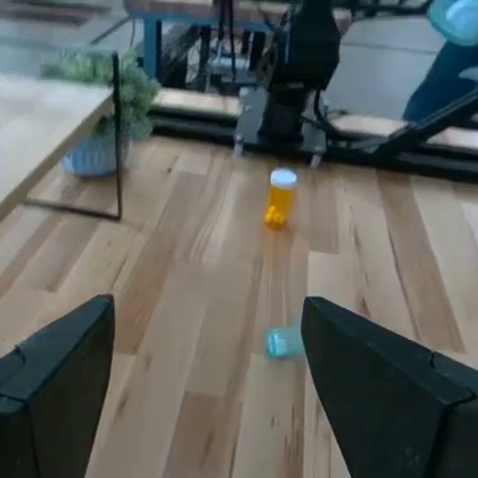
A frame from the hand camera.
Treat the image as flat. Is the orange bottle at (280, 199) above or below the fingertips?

Above

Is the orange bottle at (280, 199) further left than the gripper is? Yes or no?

No

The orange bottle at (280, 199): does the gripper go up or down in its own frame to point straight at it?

down

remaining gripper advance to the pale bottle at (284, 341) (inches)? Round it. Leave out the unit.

8

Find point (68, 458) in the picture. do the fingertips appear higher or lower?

Higher

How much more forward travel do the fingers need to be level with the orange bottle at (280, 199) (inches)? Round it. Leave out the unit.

14

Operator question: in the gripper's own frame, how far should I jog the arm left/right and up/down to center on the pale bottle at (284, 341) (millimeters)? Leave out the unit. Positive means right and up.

74, -136

